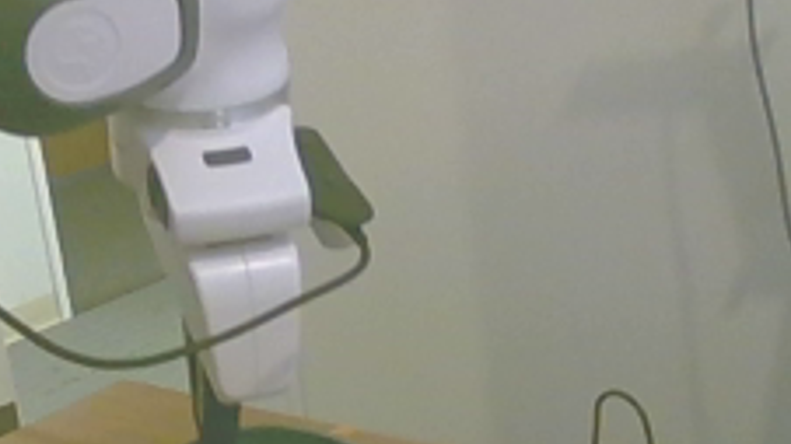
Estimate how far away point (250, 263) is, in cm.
60.1
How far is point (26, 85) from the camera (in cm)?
53.6
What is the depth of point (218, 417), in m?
0.73
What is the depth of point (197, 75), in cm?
60.4
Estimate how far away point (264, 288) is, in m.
0.60
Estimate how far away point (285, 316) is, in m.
0.61
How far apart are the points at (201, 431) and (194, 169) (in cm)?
19.0
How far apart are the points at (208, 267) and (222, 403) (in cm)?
15.2
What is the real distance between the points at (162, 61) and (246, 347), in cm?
13.5
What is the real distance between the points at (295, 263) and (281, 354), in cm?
4.3
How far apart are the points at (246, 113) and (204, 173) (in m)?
0.04
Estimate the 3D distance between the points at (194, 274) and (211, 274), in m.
0.008
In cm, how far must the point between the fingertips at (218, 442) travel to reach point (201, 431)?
2.2
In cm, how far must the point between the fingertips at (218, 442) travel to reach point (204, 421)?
2.8
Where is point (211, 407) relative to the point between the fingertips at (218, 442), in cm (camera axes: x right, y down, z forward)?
-0.1, -2.3, -2.8
